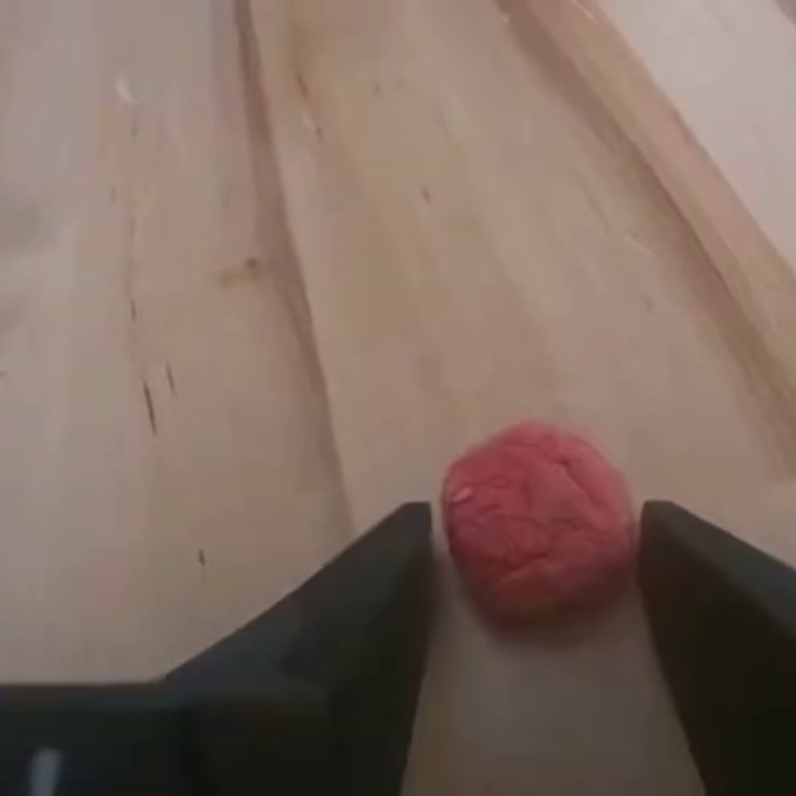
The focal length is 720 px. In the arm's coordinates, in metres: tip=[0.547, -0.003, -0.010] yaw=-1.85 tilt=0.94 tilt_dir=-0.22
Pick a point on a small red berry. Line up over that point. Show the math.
Small red berry: pixel (507, 556)
Where the gripper would land: (547, 523)
Error right in the image ≈ -0.006 m
Error up in the image ≈ -0.009 m
Image right, in the arm's axes = (cos(yaw), sin(yaw)) = (cos(-1.85), sin(-1.85)) = (-0.276, -0.961)
Image up, in the arm's axes = (-sin(yaw), cos(yaw)) = (0.961, -0.276)
Move = error right × image right + error up × image up = -0.006 × (-0.276, -0.961) + (-0.009) × (0.961, -0.276) = (-0.007, 0.008) m
New position = tip + move = (0.547, -0.003) + (-0.007, 0.008) = (0.540, 0.005) m
Distance to move = √((-0.007)² + 0.008²) = 0.011 m
Lined up already (within 0.02 m)? 0.011 < 0.02, so yes
